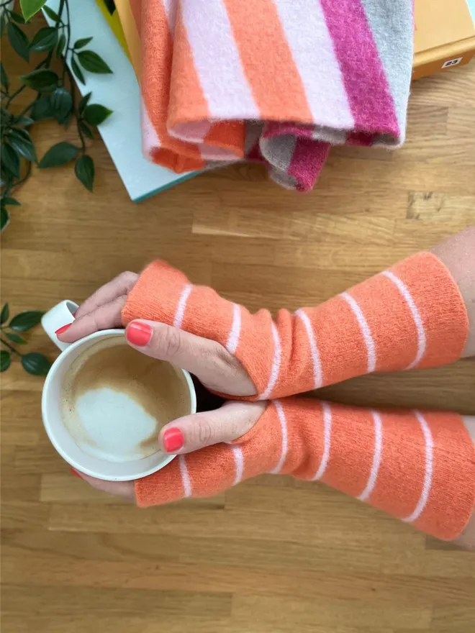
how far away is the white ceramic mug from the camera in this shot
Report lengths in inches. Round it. 16
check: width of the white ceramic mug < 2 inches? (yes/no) No.
